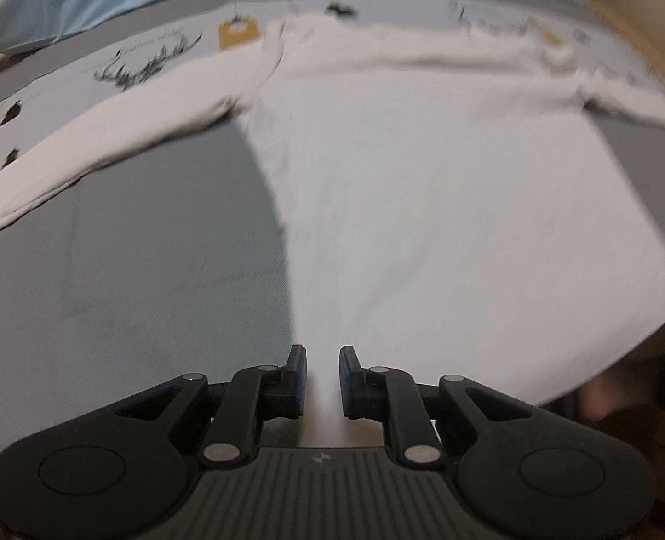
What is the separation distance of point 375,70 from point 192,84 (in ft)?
0.766

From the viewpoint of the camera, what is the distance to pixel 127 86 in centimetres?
36.7

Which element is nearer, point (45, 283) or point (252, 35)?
point (45, 283)

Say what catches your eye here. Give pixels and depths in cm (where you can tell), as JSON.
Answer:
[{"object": "white long-sleeved shirt", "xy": [426, 184], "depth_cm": 30.1}, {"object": "yellow tag", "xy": [237, 32], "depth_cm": 42.0}, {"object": "grey cover", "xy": [127, 262], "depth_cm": 26.3}, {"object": "light blue pillow", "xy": [48, 4]}]

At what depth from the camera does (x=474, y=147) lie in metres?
0.325

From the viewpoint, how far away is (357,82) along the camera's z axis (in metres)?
0.366

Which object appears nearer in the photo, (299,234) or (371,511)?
(371,511)

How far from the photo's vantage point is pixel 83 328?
237 millimetres

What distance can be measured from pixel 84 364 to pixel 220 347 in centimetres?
12.8

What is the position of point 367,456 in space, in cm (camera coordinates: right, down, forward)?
(0.7, 3.7, 6.1)

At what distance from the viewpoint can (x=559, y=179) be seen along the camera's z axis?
31.6cm

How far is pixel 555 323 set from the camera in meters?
0.250

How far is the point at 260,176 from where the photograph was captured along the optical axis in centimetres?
30.2

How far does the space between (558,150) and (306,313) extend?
0.357m

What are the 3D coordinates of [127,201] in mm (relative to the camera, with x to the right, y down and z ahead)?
(-201, -67, 288)

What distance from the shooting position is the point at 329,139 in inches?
12.75

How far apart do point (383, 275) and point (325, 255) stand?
0.159ft

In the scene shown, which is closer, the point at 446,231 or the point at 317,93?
the point at 446,231
